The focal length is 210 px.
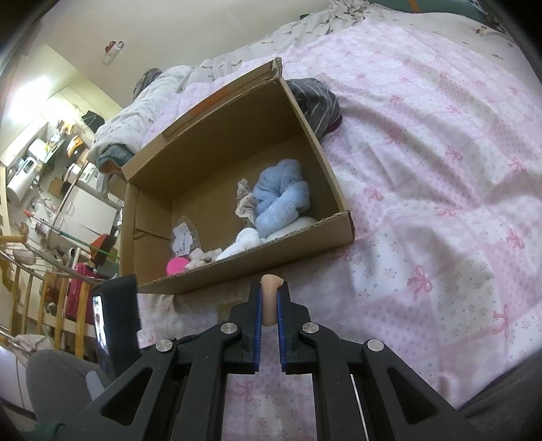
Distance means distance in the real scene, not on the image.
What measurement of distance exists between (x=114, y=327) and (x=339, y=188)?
0.585 feet

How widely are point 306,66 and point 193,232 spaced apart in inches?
20.55

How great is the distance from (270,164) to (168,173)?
0.162 m

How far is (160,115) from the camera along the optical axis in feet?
2.071

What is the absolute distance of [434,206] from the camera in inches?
6.65

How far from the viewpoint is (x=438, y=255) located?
0.133m

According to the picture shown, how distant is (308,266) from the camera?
20.5 cm

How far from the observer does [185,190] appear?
0.346 meters

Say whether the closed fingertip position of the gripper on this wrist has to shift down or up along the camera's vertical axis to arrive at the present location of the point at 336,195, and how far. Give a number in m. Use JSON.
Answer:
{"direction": "up", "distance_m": 0.065}

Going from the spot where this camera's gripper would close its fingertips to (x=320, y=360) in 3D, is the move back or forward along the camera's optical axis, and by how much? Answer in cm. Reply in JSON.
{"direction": "back", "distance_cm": 7.1}

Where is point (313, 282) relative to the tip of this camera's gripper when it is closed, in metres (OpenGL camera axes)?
(0.042, -0.009, -0.065)

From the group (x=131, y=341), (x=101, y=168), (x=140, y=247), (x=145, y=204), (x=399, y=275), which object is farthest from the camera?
(x=101, y=168)

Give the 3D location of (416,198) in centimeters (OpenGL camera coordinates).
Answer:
(16.4, 4.1, -18.8)

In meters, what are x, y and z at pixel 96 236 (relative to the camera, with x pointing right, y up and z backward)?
(-2.122, -0.013, -1.910)

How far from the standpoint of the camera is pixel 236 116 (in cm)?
23.0

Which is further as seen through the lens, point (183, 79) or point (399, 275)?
point (183, 79)

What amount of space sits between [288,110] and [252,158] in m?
0.096

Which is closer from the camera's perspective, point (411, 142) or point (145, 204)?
point (411, 142)

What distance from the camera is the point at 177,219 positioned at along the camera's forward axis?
0.346 metres

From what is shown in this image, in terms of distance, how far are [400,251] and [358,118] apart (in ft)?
0.734

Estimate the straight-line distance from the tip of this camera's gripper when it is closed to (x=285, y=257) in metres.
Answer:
0.063

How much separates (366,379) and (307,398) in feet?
0.444

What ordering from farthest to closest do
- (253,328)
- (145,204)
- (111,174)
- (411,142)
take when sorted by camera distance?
(111,174), (145,204), (411,142), (253,328)

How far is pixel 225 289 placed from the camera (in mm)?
244

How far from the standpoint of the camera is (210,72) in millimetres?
752

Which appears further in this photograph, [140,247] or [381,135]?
[140,247]

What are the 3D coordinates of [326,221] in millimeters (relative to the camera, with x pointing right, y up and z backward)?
(38, 9, -133)
